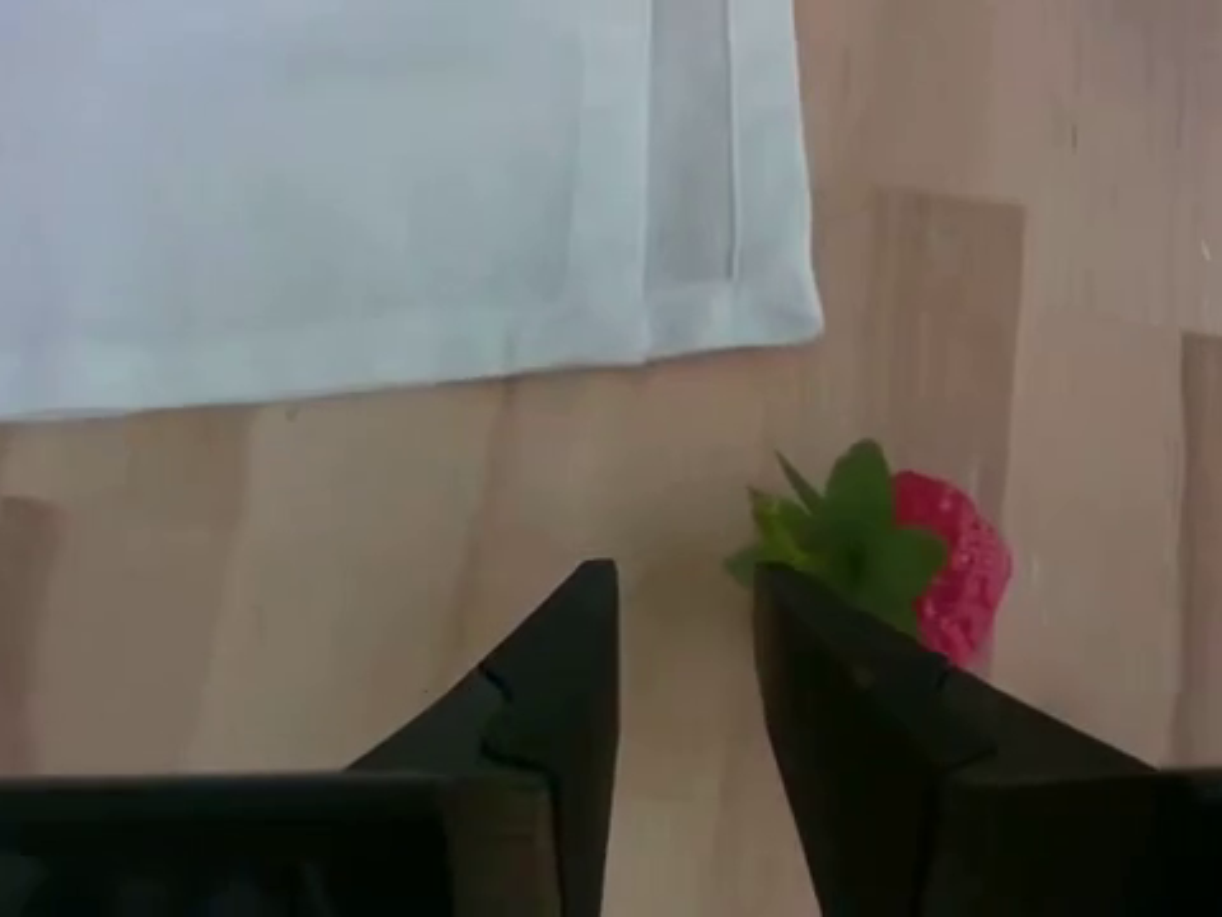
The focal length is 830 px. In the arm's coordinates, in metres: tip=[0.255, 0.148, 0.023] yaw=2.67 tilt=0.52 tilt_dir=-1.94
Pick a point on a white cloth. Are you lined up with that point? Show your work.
White cloth: at (276, 189)
Going straight down, the gripper lands at: (699, 596)
Offset right in the picture ≈ -0.077 m
Offset up in the picture ≈ 0.073 m
Picture right, in the arm's axes = (cos(yaw), sin(yaw)) = (cos(2.67), sin(2.67)) = (-0.891, 0.454)
Picture up, in the arm's axes = (-sin(yaw), cos(yaw)) = (-0.454, -0.891)
Move = offset right × picture right + offset up × picture up = -0.077 × (-0.891, 0.454) + 0.073 × (-0.454, -0.891) = (0.035, -0.100) m
Goal = tip + move = (0.255, 0.148) + (0.035, -0.100) = (0.290, 0.048) m
Length of the move = √(0.035² + (-0.100)²) = 0.106 m
Lined up (within 0.02 m)? 0.106 ≥ 0.02, so no
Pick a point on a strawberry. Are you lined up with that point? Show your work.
Strawberry: at (933, 566)
Going straight down, the gripper lands at: (699, 596)
Offset right in the picture ≈ 0.039 m
Offset up in the picture ≈ 0.004 m
Picture right, in the arm's axes = (cos(yaw), sin(yaw)) = (cos(2.67), sin(2.67)) = (-0.891, 0.454)
Picture up, in the arm's axes = (-sin(yaw), cos(yaw)) = (-0.454, -0.891)
Move = offset right × picture right + offset up × picture up = 0.039 × (-0.891, 0.454) + 0.004 × (-0.454, -0.891) = (-0.037, 0.014) m
Goal = tip + move = (0.255, 0.148) + (-0.037, 0.014) = (0.218, 0.162) m
Length of the move = √((-0.037)² + 0.014²) = 0.040 m
Lined up (within 0.02 m)? 0.040 ≥ 0.02, so no
